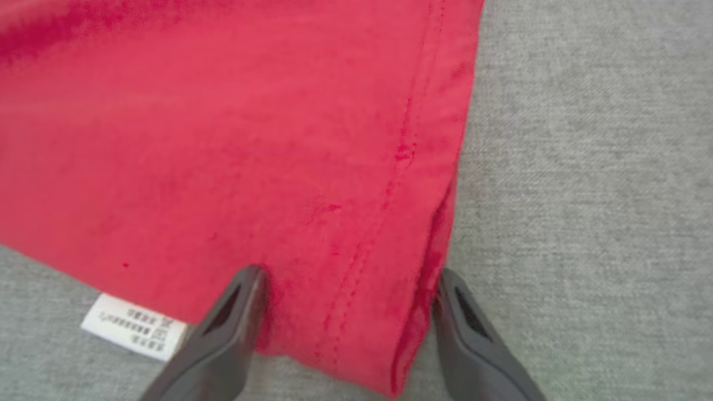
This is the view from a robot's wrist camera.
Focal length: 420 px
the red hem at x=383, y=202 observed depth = 11cm
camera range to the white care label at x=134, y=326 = 11cm
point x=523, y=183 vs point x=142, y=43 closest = point x=523, y=183
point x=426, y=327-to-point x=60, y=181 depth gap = 3cm
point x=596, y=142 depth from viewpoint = 12cm
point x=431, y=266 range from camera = 10cm
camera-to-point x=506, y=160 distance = 12cm
